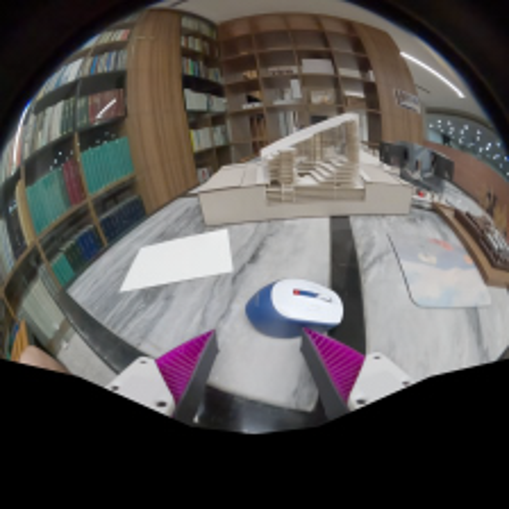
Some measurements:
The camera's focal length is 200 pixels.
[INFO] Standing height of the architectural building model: 21.7 cm
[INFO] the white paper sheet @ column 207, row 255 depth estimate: 35.0 cm
